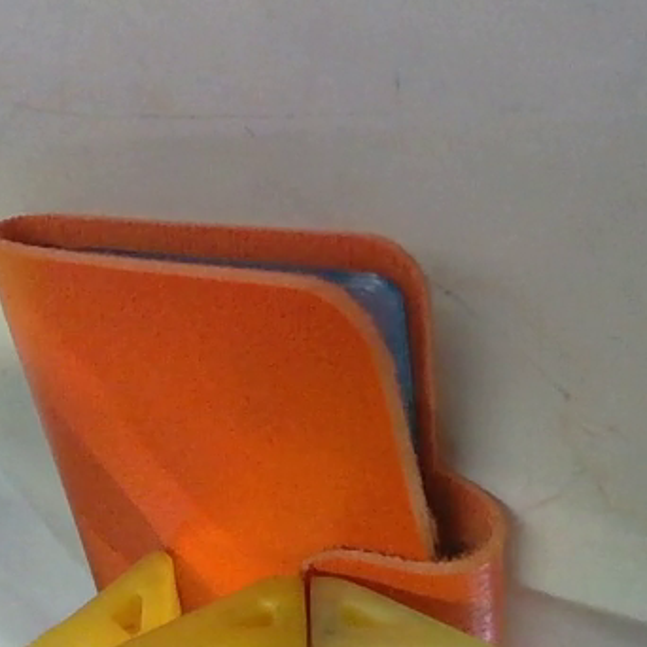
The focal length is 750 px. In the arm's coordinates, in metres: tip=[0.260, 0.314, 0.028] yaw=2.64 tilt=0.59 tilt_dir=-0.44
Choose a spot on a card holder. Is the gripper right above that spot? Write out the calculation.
Card holder: at (227, 426)
Spot straight below the gripper: (373, 539)
Gap right in the picture: about -0.016 m
Gap up in the picture: about 0.020 m
Picture right, in the arm's axes = (cos(yaw), sin(yaw)) = (cos(2.64), sin(2.64)) = (-0.877, 0.481)
Picture up, in the arm's axes = (-sin(yaw), cos(yaw)) = (-0.481, -0.877)
Move = gap right * picture right + gap up * picture up = -0.016 * (-0.877, 0.481) + 0.020 * (-0.481, -0.877) = (0.004, -0.025) m
New position = tip + move = (0.260, 0.314) + (0.004, -0.025) = (0.264, 0.289) m
Distance to move = sqrt(0.004^2 + (-0.025)^2) = 0.025 m
Lined up (within 0.02 m)? 0.025 >= 0.02, so no
